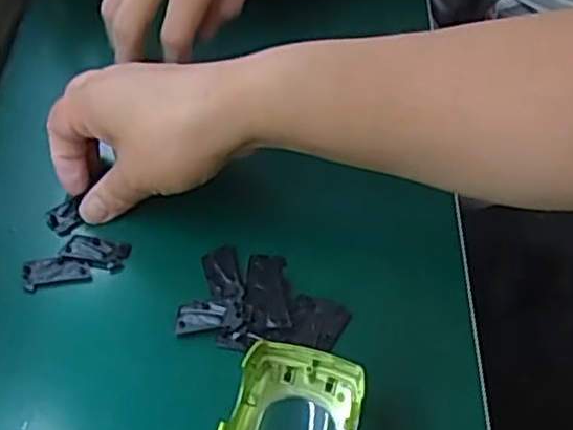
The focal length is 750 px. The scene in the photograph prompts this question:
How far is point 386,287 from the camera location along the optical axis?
0.391m

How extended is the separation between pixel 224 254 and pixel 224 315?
0.127ft

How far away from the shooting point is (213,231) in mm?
409

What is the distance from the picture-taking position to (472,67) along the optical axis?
1.079ft

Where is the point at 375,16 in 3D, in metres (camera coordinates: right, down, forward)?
(0.068, -0.152, 0.568)

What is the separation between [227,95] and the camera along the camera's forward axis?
1.135ft

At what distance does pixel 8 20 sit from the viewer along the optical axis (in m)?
0.525

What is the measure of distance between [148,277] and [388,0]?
0.301 meters

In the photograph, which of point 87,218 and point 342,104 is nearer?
point 342,104

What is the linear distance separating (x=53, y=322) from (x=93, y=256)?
0.042m

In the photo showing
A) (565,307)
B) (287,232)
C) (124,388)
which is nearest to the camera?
(124,388)

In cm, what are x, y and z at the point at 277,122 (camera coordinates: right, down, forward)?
(-0.4, -4.4, 35.3)

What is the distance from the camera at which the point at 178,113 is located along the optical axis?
0.356 meters

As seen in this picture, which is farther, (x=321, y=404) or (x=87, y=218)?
(x=87, y=218)

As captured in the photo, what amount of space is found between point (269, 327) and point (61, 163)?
15.4 cm

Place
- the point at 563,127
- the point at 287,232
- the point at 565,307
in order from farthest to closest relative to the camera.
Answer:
the point at 565,307
the point at 287,232
the point at 563,127

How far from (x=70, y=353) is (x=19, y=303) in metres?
0.043

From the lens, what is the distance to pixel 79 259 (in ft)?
1.309

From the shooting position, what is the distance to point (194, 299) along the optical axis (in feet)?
1.269

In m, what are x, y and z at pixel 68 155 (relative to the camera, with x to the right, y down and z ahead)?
(-0.121, -0.033, 0.418)

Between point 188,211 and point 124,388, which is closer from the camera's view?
point 124,388

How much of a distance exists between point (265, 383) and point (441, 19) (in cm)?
61.7

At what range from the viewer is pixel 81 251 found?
402 millimetres
